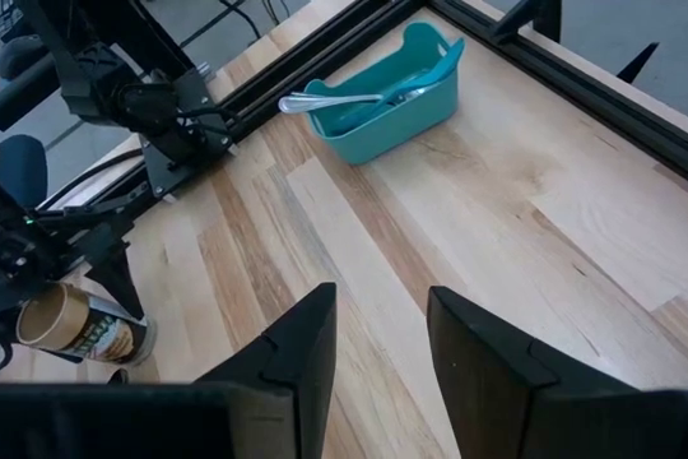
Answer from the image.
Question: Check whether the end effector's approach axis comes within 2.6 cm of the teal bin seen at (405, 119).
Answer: No.

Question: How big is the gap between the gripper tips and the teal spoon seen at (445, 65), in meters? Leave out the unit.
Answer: 0.332

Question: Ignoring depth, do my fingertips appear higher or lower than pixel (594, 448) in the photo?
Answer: Higher.

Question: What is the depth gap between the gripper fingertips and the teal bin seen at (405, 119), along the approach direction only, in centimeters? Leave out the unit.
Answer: 32.5

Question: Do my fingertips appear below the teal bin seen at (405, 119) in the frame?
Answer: Yes.

